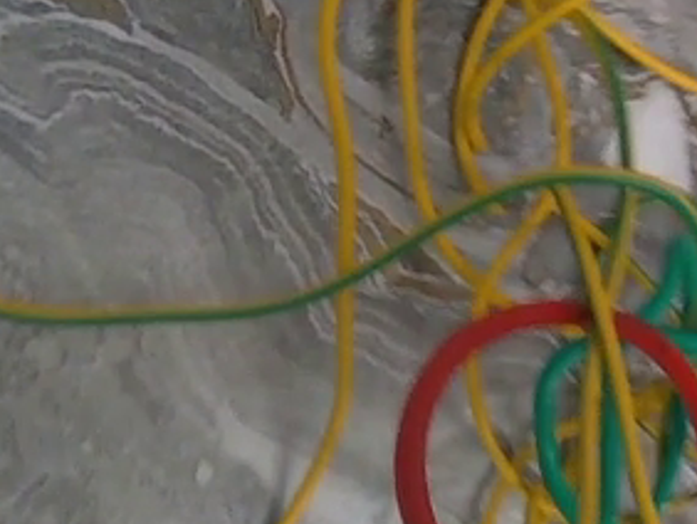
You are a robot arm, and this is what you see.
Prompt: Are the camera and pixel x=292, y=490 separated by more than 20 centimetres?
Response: no

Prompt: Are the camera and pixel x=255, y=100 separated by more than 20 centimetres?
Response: no

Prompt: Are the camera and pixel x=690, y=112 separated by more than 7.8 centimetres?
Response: yes

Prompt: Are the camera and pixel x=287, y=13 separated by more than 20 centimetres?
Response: no

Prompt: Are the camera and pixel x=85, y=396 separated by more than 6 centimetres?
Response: yes

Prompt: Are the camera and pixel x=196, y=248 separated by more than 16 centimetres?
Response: no

